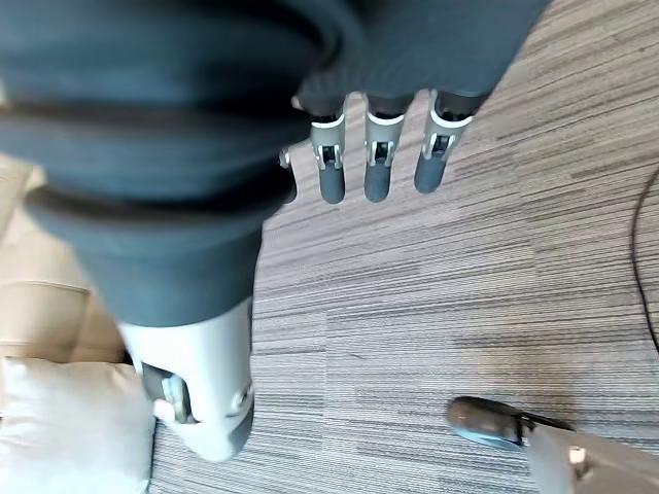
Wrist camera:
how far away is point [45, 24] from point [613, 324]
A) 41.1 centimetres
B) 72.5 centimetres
B) 72.5 centimetres
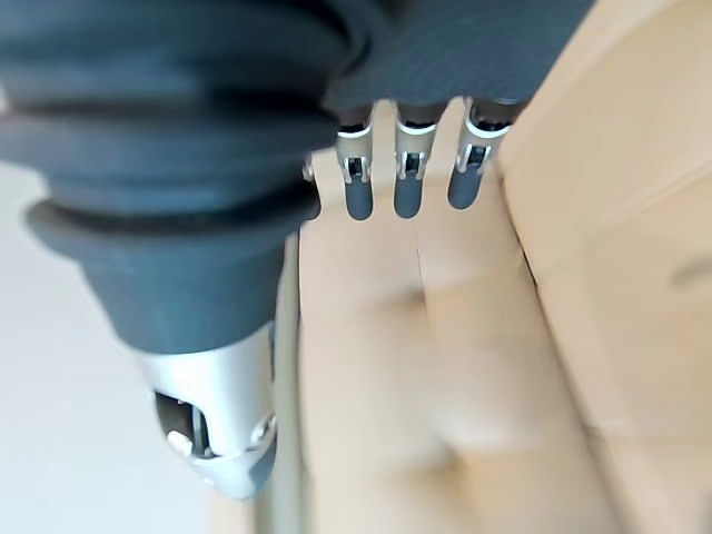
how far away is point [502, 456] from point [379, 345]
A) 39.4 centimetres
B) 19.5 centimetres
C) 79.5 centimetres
B) 19.5 centimetres
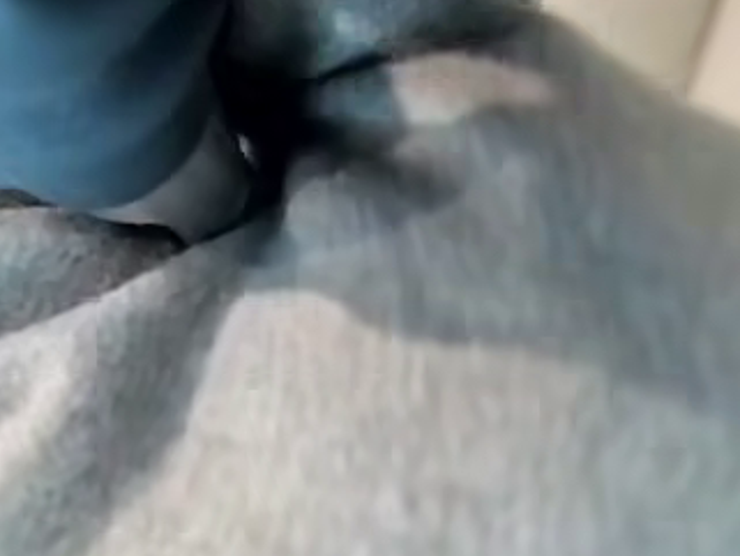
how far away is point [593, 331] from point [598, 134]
2.3 centimetres
